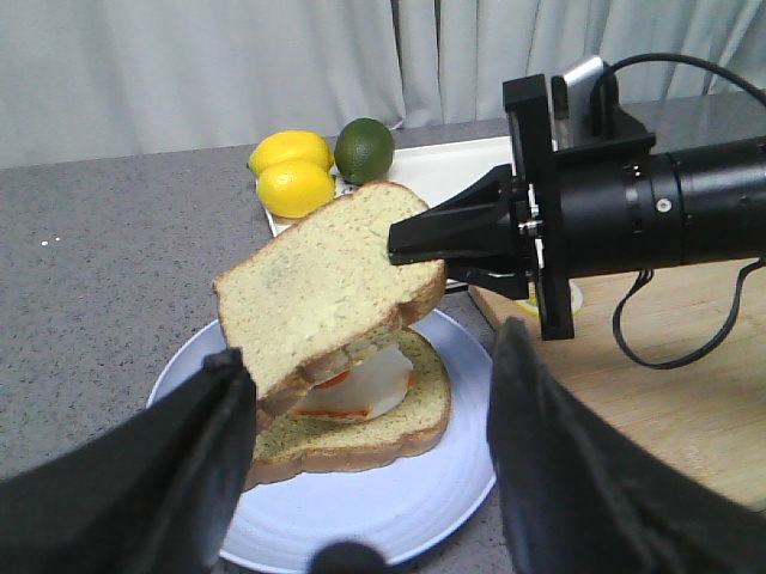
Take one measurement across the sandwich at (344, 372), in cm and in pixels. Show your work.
Real span ≈ 16.0 cm
Endpoints: (318, 210), (361, 469)
Apparent span = sqrt((361 - 318)^2 + (469 - 210)^2) = 263 px
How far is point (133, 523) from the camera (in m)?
0.069
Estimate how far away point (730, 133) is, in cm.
79.1
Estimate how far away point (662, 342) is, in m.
0.433
